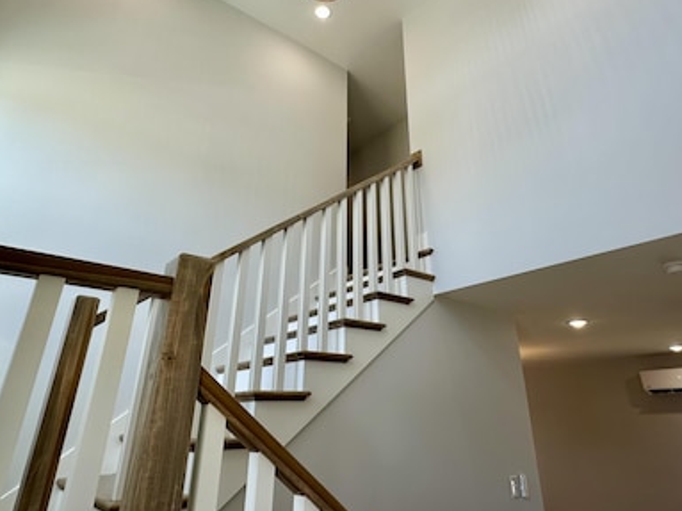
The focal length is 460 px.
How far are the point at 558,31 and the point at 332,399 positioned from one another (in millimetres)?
2716

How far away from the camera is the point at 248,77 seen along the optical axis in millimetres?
4170

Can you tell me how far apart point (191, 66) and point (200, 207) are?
129cm

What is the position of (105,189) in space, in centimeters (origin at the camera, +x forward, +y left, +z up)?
(320, 163, 49)

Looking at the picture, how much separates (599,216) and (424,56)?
7.61ft

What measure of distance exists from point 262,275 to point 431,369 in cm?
126

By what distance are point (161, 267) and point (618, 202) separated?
2.95 metres

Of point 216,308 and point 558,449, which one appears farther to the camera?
point 558,449

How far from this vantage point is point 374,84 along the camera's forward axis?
5314 mm

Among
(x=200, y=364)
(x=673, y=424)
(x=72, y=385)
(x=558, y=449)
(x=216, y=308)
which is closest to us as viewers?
(x=200, y=364)

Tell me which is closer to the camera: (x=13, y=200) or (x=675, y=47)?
(x=675, y=47)

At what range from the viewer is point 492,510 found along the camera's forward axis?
3.03 meters

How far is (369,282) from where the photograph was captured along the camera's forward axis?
125 inches

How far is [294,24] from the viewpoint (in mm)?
4415

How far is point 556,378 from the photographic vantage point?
7358mm

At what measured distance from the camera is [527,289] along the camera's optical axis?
3037mm

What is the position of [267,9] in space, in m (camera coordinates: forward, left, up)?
(4.24, 0.72, 2.46)

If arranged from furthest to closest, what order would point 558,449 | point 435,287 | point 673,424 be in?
point 558,449 → point 673,424 → point 435,287

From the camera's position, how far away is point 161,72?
11.9ft

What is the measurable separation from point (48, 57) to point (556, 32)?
3.54 m

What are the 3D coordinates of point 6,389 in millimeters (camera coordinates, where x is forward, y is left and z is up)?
(861, 583, -222)

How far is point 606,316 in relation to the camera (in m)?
3.73

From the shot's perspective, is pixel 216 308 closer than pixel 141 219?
Yes
